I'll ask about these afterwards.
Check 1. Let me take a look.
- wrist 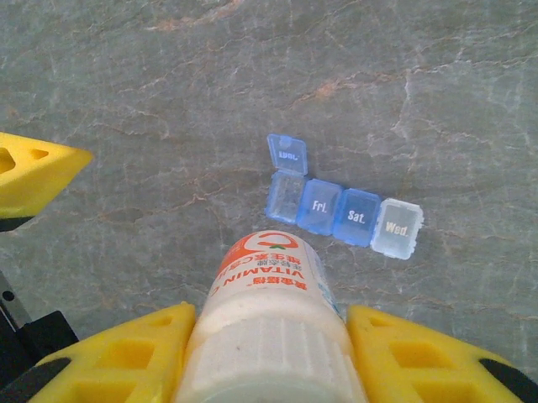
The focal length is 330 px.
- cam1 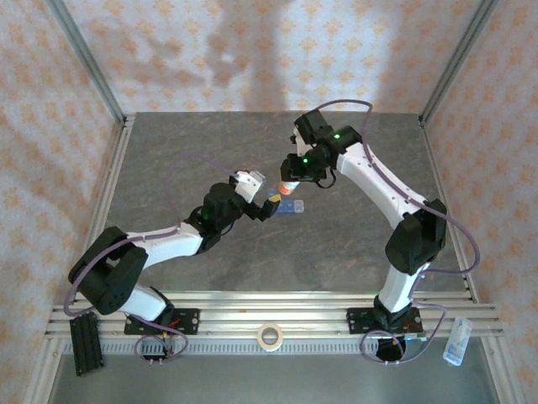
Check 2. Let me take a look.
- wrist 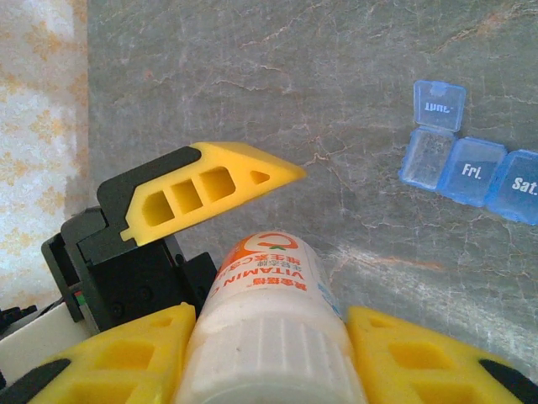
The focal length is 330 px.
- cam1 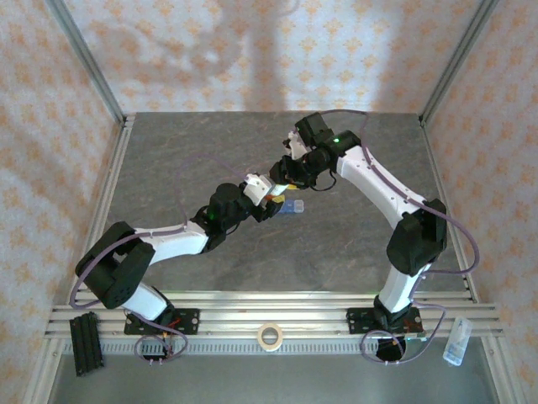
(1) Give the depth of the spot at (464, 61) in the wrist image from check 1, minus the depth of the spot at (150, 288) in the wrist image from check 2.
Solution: 80 millimetres
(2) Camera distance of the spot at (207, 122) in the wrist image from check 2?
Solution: 374 millimetres
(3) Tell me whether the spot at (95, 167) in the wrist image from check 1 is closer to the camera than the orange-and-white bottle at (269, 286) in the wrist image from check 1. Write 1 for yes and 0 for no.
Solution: 0
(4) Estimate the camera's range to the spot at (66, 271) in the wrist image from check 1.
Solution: 390 millimetres
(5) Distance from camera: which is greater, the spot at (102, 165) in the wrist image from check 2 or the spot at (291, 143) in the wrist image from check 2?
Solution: the spot at (102, 165) in the wrist image from check 2
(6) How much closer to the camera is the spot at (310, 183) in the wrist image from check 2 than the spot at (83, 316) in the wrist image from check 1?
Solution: 83 millimetres
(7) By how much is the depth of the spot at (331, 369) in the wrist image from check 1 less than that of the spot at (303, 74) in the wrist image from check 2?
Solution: 226 millimetres
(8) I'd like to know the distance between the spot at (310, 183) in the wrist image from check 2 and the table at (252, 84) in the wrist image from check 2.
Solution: 116 millimetres
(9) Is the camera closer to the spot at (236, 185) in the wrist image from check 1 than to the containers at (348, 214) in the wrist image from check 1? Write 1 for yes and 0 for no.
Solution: 0
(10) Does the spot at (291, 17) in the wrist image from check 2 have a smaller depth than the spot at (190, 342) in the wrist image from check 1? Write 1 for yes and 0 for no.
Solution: 0
